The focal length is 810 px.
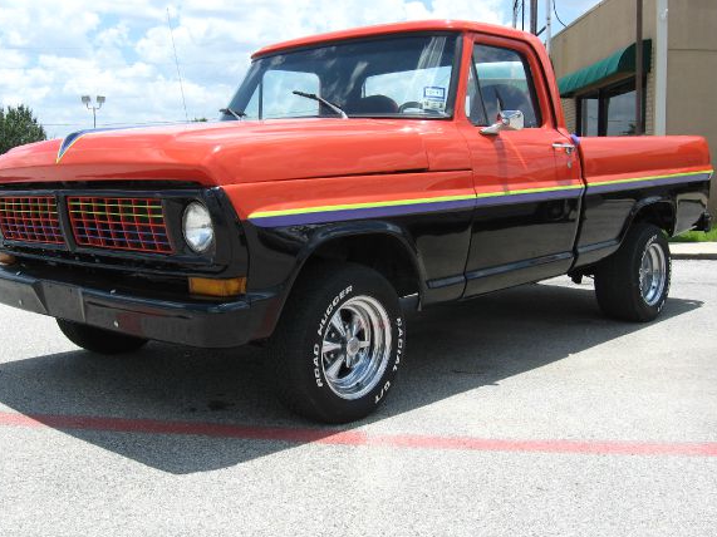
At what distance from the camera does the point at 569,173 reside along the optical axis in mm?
5357

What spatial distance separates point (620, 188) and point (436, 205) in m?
2.23

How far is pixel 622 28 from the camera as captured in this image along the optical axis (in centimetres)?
1524

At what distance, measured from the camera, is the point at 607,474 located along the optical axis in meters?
3.43

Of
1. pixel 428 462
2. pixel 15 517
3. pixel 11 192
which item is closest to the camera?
pixel 15 517

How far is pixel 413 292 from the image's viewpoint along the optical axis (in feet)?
15.0

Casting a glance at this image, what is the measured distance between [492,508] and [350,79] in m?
2.74

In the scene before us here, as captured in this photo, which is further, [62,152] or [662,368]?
[662,368]

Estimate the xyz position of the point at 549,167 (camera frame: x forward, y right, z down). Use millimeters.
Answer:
(5187, 1217, -645)

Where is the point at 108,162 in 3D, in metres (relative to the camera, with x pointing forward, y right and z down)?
(3.62, -1.12, -0.48)

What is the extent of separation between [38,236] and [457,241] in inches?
89.1

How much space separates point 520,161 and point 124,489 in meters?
2.98

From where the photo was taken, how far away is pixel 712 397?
456 cm

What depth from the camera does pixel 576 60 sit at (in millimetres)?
18142

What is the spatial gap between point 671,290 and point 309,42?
484 cm

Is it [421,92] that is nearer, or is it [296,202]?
[296,202]

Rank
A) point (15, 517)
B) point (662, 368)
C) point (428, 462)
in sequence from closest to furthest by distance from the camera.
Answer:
1. point (15, 517)
2. point (428, 462)
3. point (662, 368)

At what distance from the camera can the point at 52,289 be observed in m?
3.97

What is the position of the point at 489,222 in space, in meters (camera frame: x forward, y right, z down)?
(4.71, 0.76, -0.27)

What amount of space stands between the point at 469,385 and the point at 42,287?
2.41m

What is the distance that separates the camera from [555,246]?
5366 millimetres

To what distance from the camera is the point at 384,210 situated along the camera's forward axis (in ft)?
13.1
